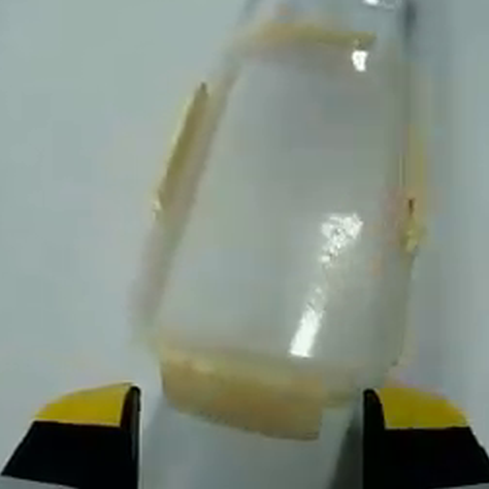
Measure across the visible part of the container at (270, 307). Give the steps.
Actual size ≈ 12.1 cm
Edges: (172, 151), (421, 193)
Apparent size = √((421 − 172)² + (193 − 151)²) = 253 px
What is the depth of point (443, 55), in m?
0.216
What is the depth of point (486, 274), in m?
0.155
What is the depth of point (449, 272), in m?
0.158
